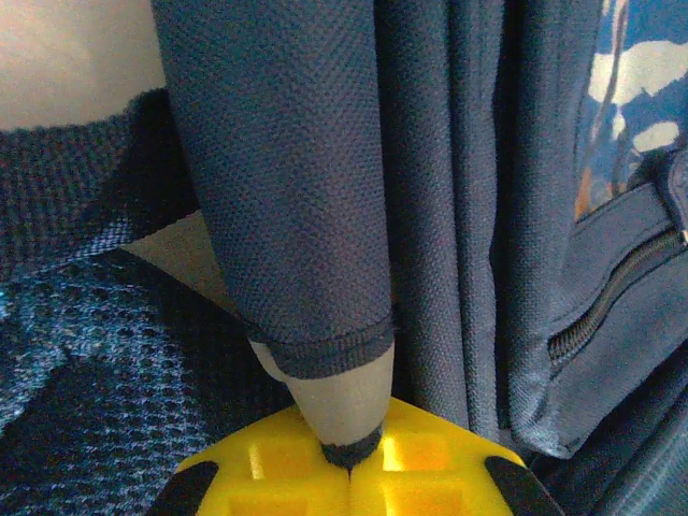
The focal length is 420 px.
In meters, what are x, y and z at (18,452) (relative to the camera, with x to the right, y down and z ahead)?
(-0.068, 0.041, 0.088)

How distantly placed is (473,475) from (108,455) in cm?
8.4

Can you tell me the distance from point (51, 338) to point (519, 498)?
91mm

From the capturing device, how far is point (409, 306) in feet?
0.305

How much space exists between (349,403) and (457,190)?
50mm

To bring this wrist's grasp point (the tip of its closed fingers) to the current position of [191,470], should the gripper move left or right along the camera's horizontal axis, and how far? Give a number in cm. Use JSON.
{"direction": "left", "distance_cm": 2.4}

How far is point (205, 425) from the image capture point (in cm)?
10.8

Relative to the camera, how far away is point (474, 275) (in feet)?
0.320

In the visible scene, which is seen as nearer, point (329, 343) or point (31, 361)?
point (329, 343)

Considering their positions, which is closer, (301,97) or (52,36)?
(301,97)

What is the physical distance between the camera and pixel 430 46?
7.6 cm

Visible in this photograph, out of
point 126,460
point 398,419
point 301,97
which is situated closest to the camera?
point 301,97

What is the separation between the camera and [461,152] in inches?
3.46

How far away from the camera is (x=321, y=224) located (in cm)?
5.8

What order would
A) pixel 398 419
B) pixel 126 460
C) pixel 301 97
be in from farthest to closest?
pixel 126 460, pixel 398 419, pixel 301 97

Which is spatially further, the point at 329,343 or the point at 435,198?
the point at 435,198

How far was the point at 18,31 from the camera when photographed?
0.243ft

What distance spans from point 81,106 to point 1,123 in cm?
1.3

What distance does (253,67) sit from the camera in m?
0.051

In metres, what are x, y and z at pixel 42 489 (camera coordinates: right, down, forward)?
(-0.066, 0.051, 0.091)

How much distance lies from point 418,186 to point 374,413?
4.3cm

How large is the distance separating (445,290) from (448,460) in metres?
0.036

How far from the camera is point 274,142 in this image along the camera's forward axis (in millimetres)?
54

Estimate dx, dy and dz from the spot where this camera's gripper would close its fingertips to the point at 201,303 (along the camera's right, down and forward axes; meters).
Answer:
(-0.037, -0.024, 0.010)

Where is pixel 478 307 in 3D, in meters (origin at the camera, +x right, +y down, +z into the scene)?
(0.032, 0.012, 0.101)

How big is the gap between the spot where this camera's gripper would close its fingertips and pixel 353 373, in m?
0.034
